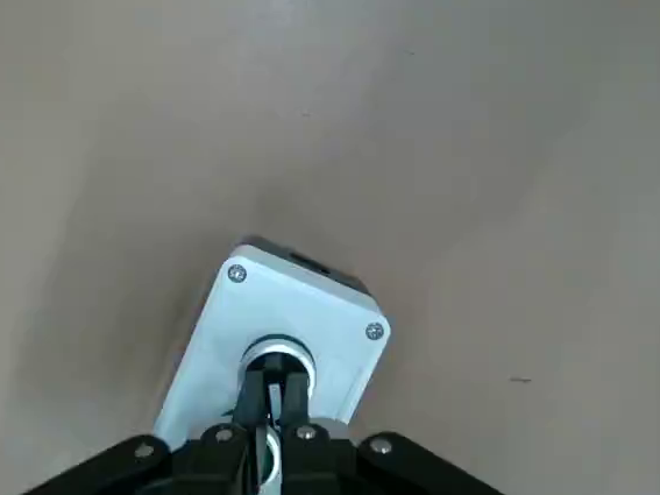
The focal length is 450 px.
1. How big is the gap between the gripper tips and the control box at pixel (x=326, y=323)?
1.2 inches.
